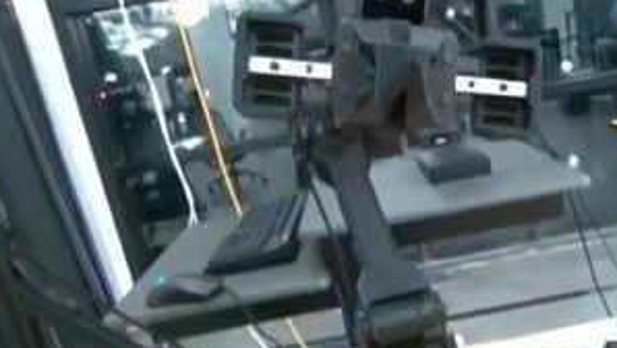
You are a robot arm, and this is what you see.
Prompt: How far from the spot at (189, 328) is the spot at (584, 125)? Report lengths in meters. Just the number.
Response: 2.99

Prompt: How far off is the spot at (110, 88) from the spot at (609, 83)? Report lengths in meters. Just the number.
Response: 2.64

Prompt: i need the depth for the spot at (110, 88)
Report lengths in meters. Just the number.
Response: 3.83

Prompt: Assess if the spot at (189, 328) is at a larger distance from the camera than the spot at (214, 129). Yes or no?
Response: no

